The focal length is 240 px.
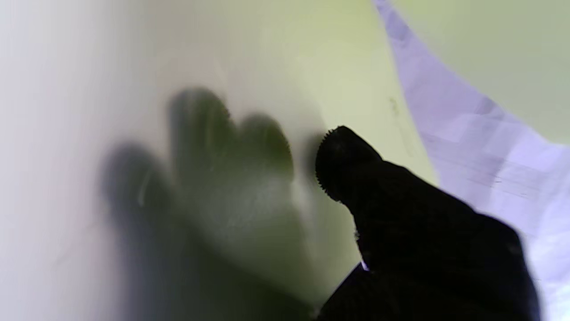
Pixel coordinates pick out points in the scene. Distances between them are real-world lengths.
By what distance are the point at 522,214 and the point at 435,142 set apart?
0.22m

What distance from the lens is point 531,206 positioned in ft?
1.40

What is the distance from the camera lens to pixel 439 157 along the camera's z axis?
41.7cm

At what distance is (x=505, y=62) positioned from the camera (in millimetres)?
366

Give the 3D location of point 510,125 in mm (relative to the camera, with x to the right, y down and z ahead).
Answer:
(377, -61, 391)

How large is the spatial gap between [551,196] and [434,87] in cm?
29.4

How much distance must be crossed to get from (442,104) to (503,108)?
0.308 feet

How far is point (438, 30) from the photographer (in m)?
0.37

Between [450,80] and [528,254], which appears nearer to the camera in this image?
[450,80]

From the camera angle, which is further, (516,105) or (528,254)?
(528,254)

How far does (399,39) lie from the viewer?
0.38m

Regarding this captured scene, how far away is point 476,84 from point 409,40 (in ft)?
0.42

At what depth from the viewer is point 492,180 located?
16.48 inches

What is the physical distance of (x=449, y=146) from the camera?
0.41 metres

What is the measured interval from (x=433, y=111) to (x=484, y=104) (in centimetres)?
7.6

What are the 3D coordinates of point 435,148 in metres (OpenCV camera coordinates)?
(0.268, -0.026, 0.414)

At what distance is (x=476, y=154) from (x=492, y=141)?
32mm

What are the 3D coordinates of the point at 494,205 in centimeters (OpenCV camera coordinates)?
(38.6, 7.5, 43.1)

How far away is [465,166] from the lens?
1.366 feet

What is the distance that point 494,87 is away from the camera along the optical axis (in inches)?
14.88
